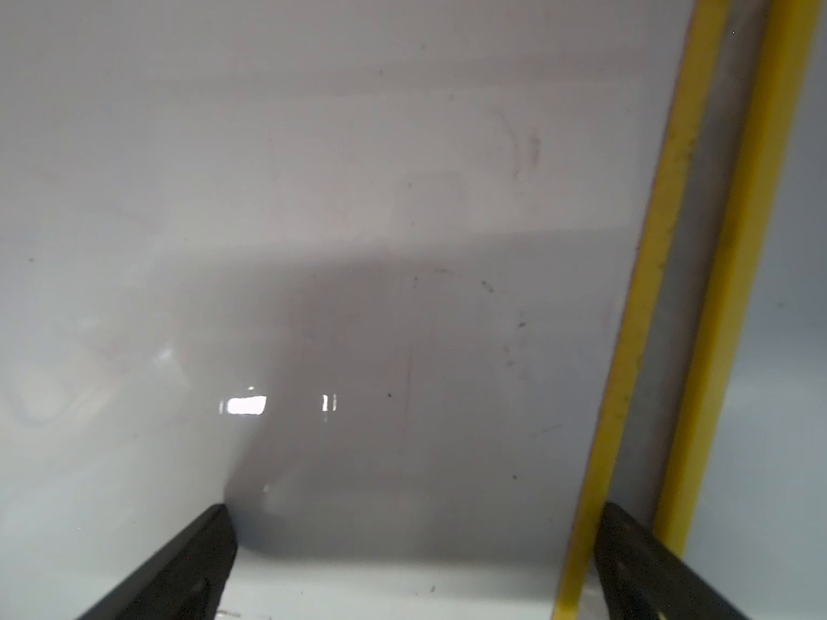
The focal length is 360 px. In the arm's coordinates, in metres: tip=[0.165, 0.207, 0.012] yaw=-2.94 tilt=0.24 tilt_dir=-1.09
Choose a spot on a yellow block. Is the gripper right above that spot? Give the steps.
Yellow block: at (775, 59)
Spot straight below the gripper: (417, 508)
Gap right in the image ≈ 0.070 m
Gap up in the image ≈ 0.102 m
Image right, in the arm's axes = (cos(yaw), sin(yaw)) = (cos(-2.94), sin(-2.94)) = (-0.980, -0.200)
Image up, in the arm's axes = (-sin(yaw), cos(yaw)) = (0.200, -0.980)
Move = gap right × image right + gap up × image up = 0.070 × (-0.980, -0.200) + 0.102 × (0.200, -0.980) = (-0.048, -0.114) m
New position = tip + move = (0.165, 0.207) + (-0.048, -0.114) = (0.117, 0.093) m
Length of the move = √((-0.048)² + (-0.114)²) = 0.124 m
Lined up (within 0.02 m)? 0.124 ≥ 0.02, so no
